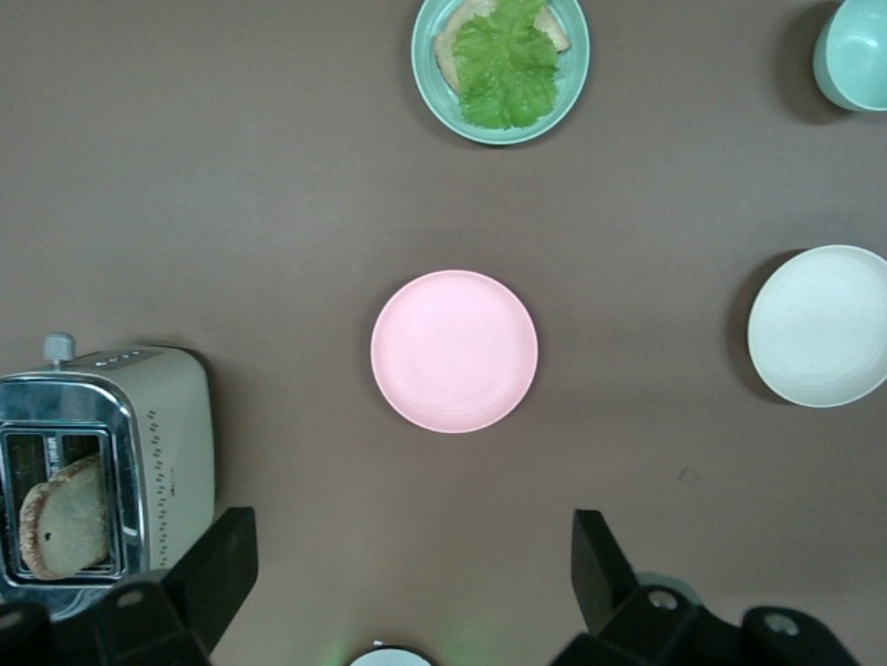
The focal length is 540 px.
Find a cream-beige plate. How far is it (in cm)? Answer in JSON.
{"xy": [819, 323], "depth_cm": 65.1}
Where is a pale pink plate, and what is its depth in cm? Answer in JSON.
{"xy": [455, 350], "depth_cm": 65.8}
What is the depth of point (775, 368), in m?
0.654
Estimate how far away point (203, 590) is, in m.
0.118
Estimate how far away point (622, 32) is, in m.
0.609
